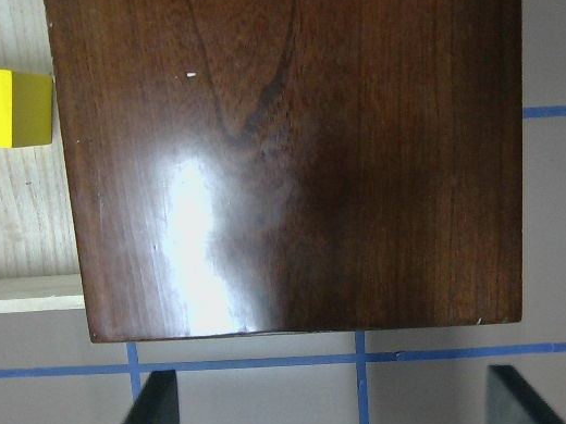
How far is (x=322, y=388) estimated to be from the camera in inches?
21.25

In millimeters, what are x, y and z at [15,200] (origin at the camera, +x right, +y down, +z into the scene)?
(-206, -9, 391)

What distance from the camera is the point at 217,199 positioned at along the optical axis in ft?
0.958

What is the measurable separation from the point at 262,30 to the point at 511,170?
158 mm

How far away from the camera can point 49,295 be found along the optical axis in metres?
0.353

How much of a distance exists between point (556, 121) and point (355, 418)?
36.5 centimetres

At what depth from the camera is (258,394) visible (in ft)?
1.787

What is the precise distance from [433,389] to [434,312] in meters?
0.278

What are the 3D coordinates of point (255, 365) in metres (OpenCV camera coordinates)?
(-0.029, 0.163, 0.539)

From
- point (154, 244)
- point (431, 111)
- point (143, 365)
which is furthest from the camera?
point (143, 365)

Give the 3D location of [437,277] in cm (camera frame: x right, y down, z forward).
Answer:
(9.0, 3.8, 29.4)

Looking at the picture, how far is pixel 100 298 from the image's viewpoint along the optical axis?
306 mm

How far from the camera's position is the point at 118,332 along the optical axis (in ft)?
1.015

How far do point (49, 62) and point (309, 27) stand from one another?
210mm

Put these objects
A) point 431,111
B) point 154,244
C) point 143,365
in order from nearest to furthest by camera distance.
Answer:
point 431,111 < point 154,244 < point 143,365

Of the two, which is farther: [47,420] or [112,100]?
[47,420]

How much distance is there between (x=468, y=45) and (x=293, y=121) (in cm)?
10.3

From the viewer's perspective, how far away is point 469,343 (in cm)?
52.3

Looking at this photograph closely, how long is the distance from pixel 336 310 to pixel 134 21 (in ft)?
0.658

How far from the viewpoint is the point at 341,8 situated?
26.9 centimetres

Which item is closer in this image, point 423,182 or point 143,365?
point 423,182

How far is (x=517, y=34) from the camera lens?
26.7 cm

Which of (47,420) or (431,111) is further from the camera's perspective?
(47,420)
